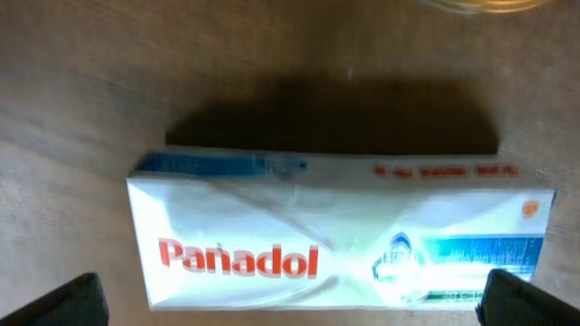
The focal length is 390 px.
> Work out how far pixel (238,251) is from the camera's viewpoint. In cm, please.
11.8 cm.
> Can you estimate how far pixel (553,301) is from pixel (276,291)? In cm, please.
7.6 cm.
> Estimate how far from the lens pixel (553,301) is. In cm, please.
7.5 cm.
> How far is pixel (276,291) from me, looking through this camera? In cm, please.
12.4 cm.
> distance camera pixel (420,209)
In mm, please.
112 mm.
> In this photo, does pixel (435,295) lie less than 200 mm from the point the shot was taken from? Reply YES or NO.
YES.
